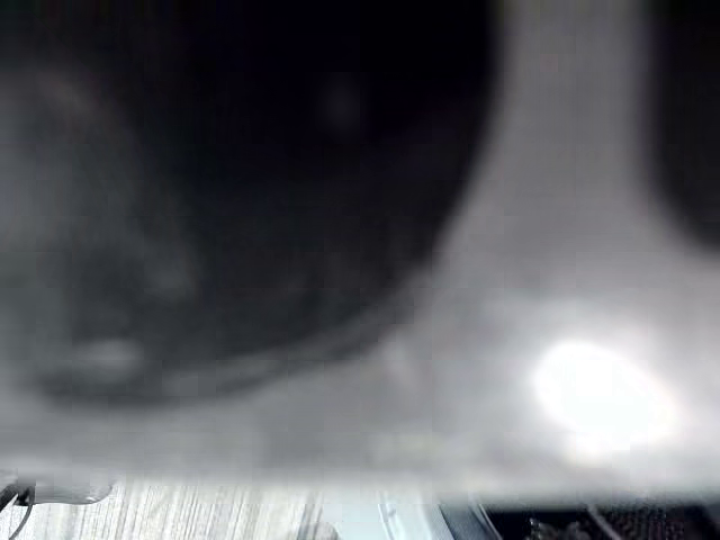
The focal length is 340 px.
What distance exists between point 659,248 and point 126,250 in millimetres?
116

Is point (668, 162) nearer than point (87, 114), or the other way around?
point (668, 162)

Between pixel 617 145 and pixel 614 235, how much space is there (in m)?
0.020

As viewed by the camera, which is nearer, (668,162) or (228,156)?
(668,162)

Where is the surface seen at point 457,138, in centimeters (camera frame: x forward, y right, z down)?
(6.4, 1.6, -2.7)

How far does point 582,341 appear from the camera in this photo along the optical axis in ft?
0.289

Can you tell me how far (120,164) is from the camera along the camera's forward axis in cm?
11.6

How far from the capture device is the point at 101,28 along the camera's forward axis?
0.327 feet

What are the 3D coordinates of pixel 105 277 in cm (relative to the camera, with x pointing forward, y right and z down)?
(7.5, -5.9, -0.1)

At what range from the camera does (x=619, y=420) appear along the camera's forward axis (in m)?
0.100

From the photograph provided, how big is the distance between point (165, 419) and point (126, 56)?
119 millimetres

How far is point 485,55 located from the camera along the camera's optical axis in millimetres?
61

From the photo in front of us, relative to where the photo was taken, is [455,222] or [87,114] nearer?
[455,222]

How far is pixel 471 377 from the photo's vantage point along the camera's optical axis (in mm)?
93

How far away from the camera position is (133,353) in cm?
9.5

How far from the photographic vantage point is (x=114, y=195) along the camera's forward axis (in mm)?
69

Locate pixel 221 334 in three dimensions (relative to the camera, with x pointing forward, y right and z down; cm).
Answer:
(8.3, -3.6, 1.3)

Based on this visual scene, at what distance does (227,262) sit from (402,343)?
0.151ft

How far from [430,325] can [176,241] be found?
61mm

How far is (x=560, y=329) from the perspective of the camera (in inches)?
3.41

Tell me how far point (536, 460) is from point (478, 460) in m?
0.018
